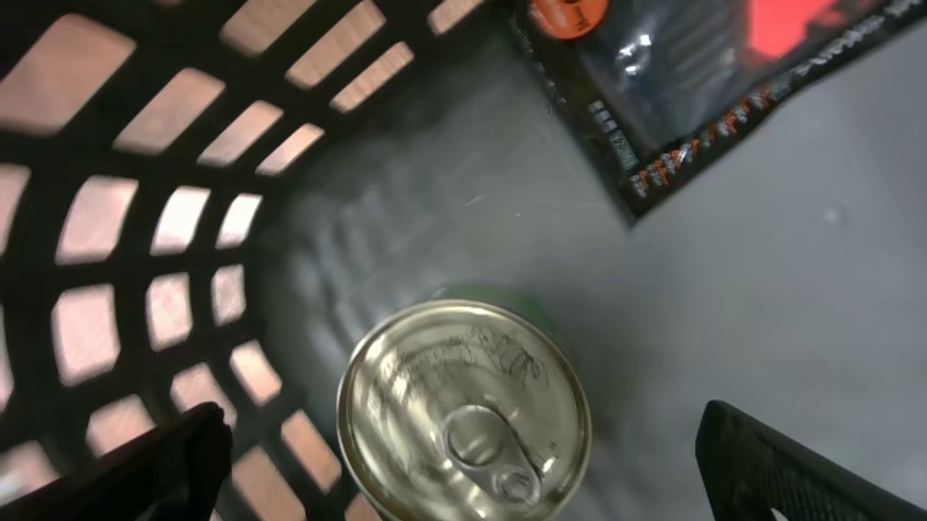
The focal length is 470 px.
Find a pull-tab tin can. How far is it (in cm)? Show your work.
Location: (465, 427)
Edges: (337, 404), (585, 401)
Size in the image = sqrt((585 - 337)^2 + (404 - 401)^2) = 248 px
Real size: about 7.0 cm
Depth = focal length * real size / size in the image = 470 * 7.0 / 248 = 13.3 cm
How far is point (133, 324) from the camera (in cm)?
11.5
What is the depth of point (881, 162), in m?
0.142
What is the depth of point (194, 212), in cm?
12.6
